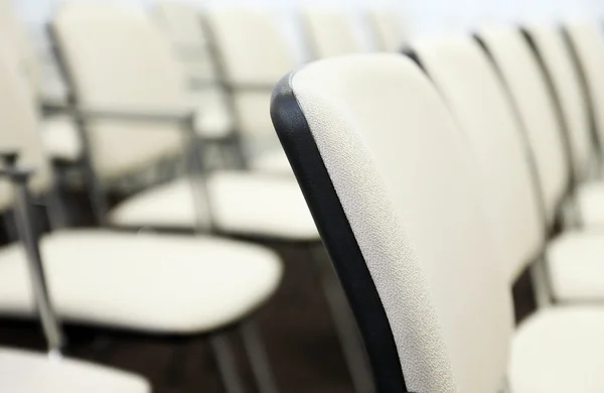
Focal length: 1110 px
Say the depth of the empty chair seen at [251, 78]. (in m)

3.102 metres.

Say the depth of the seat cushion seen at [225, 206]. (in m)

2.485 metres.

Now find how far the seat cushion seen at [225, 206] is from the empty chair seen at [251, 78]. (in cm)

71.1 centimetres.

